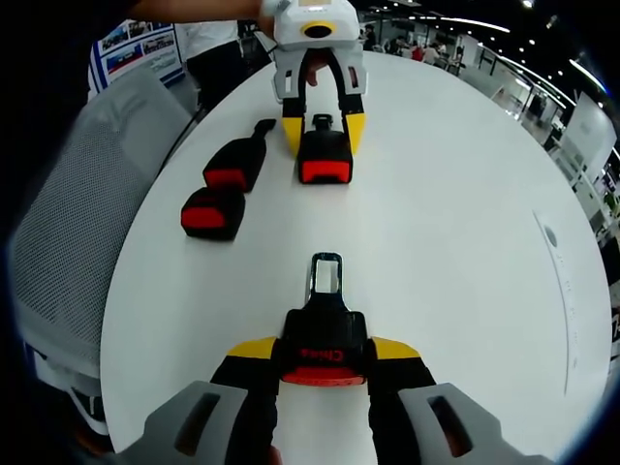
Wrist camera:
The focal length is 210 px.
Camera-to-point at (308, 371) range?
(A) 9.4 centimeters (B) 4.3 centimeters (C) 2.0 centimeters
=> A
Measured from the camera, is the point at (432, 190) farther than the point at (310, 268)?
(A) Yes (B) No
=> A
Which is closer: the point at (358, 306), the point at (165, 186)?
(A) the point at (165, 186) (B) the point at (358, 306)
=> B
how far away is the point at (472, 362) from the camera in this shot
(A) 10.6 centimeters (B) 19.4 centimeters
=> A
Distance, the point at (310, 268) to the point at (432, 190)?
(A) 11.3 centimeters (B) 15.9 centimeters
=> B
